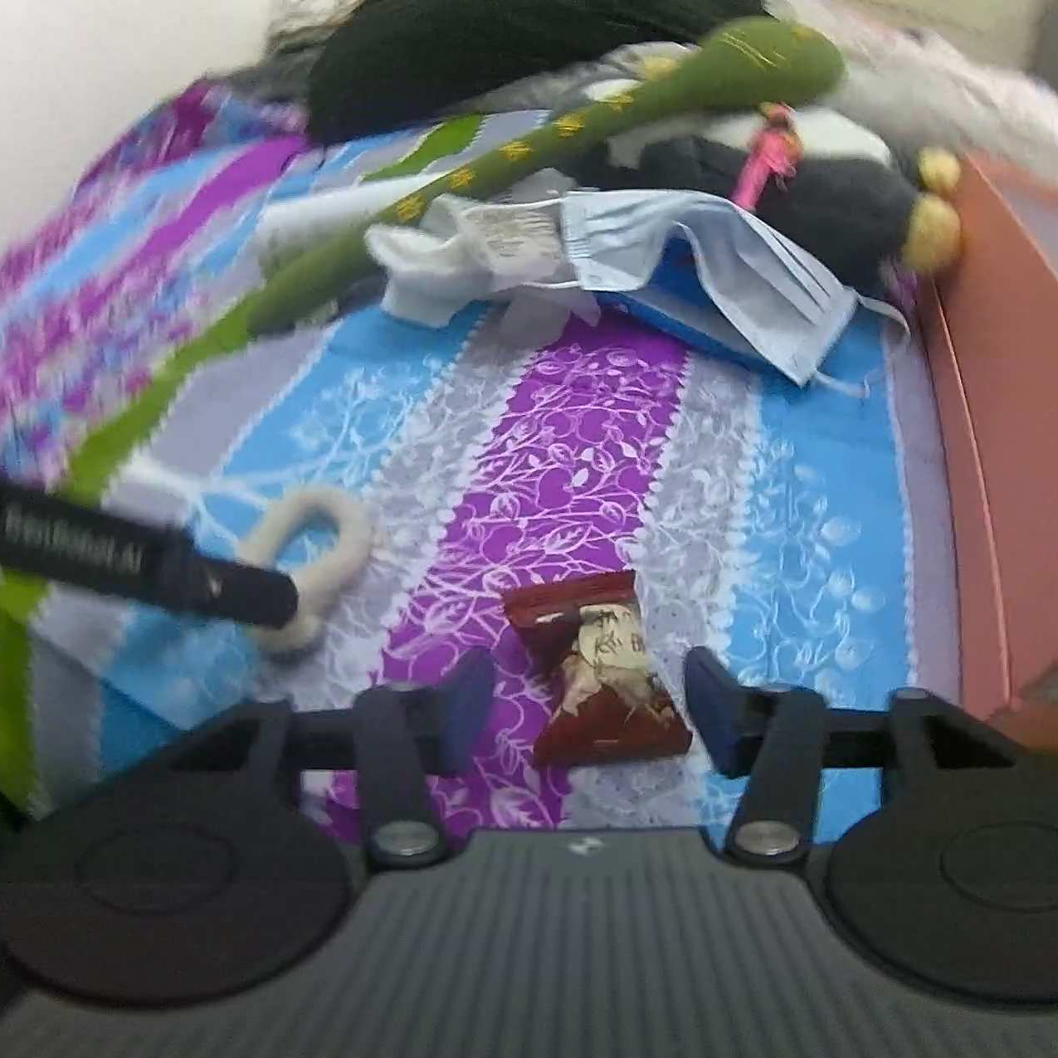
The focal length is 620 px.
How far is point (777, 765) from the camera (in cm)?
7.1
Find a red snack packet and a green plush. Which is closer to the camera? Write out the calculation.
Red snack packet: at (580, 627), depth ≈ 14.5 cm
Green plush: at (751, 61), depth ≈ 31.5 cm
Comparison: 14.5 < 31.5
Closer: red snack packet
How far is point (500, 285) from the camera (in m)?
0.27
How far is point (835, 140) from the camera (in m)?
0.31
